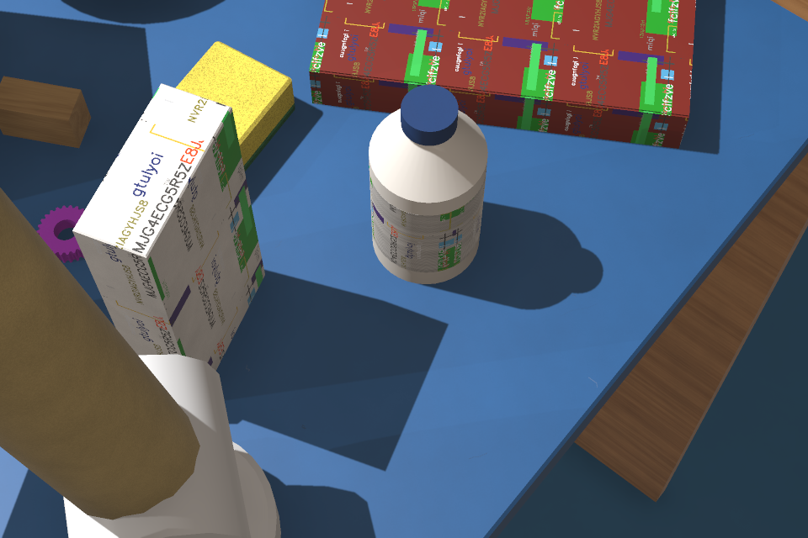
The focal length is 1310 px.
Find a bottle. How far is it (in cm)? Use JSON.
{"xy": [427, 187], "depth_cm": 69.9}
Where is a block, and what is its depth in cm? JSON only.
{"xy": [43, 112], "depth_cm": 80.8}
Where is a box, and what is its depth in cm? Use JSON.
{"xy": [175, 231], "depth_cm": 61.9}
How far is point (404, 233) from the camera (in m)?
0.737
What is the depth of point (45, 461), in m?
0.498
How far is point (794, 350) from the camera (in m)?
1.757
